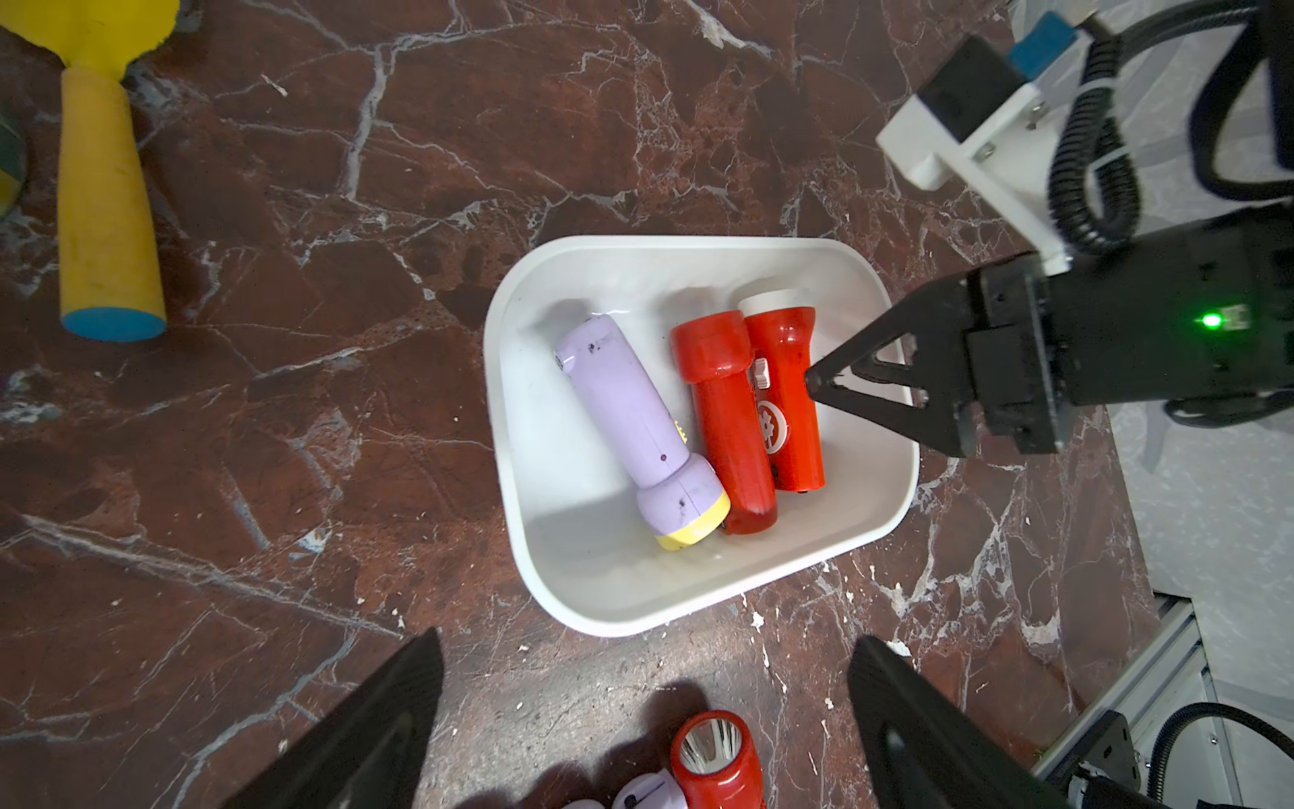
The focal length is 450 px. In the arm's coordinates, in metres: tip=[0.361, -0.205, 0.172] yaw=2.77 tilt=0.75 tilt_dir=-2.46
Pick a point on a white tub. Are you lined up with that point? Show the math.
White tub: at (581, 274)
Going straight down, the gripper lands at: (544, 577)
Offset right in the picture ≈ 0.017 m
Offset up in the picture ≈ 0.129 m
Picture right, in the arm's axes = (cos(yaw), sin(yaw)) = (cos(2.77), sin(2.77)) = (-0.932, 0.363)
Picture up, in the arm's axes = (-sin(yaw), cos(yaw)) = (-0.363, -0.932)
Move = offset right · picture right + offset up · picture up = 0.017 · (-0.932, 0.363) + 0.129 · (-0.363, -0.932) = (-0.063, -0.114) m
Goal = tip + move = (0.361, -0.205) + (-0.063, -0.114) = (0.298, -0.319) m
Length of the move = √((-0.063)² + (-0.114)²) = 0.130 m
Lined up (within 0.02 m)? 0.130 ≥ 0.02, so no
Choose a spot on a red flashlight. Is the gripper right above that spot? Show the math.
Red flashlight: at (712, 344)
Going straight down, the gripper lands at: (544, 577)
Offset right in the picture ≈ 0.093 m
Offset up in the picture ≈ 0.105 m
Picture right, in the arm's axes = (cos(yaw), sin(yaw)) = (cos(2.77), sin(2.77)) = (-0.932, 0.363)
Picture up, in the arm's axes = (-sin(yaw), cos(yaw)) = (-0.363, -0.932)
Move = offset right · picture right + offset up · picture up = 0.093 · (-0.932, 0.363) + 0.105 · (-0.363, -0.932) = (-0.125, -0.064) m
Goal = tip + move = (0.361, -0.205) + (-0.125, -0.064) = (0.236, -0.269) m
Length of the move = √((-0.125)² + (-0.064)²) = 0.140 m
Lined up (within 0.02 m)? 0.140 ≥ 0.02, so no
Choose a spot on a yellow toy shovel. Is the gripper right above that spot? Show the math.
Yellow toy shovel: at (110, 271)
Going straight down, the gripper lands at: (544, 577)
Offset right in the picture ≈ -0.153 m
Offset up in the picture ≈ 0.106 m
Picture right, in the arm's axes = (cos(yaw), sin(yaw)) = (cos(2.77), sin(2.77)) = (-0.932, 0.363)
Picture up, in the arm's axes = (-sin(yaw), cos(yaw)) = (-0.363, -0.932)
Move = offset right · picture right + offset up · picture up = -0.153 · (-0.932, 0.363) + 0.106 · (-0.363, -0.932) = (0.104, -0.154) m
Goal = tip + move = (0.361, -0.205) + (0.104, -0.154) = (0.465, -0.359) m
Length of the move = √(0.104² + (-0.154)²) = 0.186 m
Lined up (within 0.02 m)? 0.186 ≥ 0.02, so no
